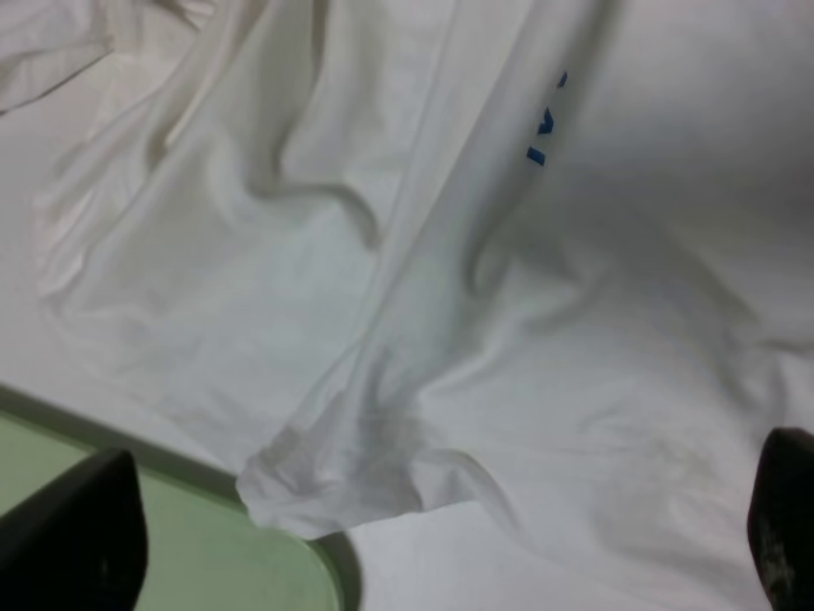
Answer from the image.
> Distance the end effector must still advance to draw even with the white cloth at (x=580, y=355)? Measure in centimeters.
around 14.2 cm
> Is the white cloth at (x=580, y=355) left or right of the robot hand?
right
